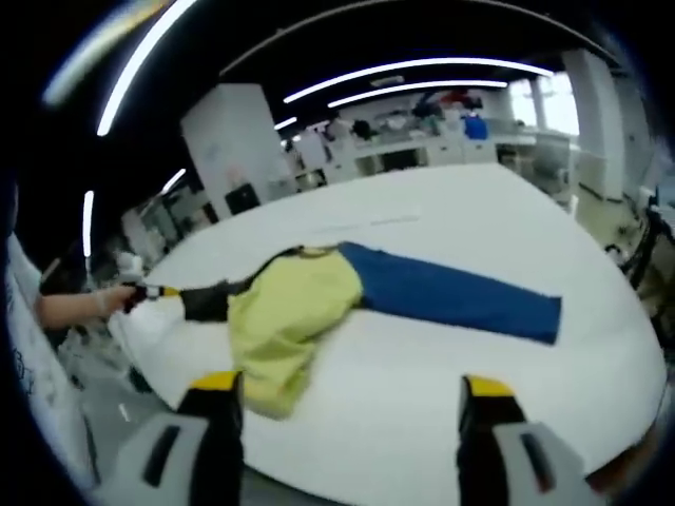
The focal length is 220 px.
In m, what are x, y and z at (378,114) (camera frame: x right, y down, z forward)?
(0.783, -4.070, 4.585)

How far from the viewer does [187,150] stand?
7.700 feet

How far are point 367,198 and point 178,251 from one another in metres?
1.43

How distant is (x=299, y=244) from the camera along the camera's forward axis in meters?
0.62

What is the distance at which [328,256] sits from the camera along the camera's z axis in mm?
492

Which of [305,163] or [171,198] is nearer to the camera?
[305,163]

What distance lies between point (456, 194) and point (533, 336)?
0.54 metres

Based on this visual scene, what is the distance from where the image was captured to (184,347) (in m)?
0.38

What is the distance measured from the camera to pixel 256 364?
25.2cm

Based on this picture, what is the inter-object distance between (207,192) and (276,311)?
3376mm

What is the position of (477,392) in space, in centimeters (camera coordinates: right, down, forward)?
(6.2, 5.7, 8.1)

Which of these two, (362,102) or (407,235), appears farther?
(362,102)

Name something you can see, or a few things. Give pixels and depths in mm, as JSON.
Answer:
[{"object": "blue sleeve", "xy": [464, 299], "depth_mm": 281}]

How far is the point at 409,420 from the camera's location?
0.594 feet

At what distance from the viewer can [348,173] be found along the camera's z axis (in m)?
2.33

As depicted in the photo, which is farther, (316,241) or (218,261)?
(218,261)

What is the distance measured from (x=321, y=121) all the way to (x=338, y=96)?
830 mm

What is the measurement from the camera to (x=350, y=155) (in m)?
2.31
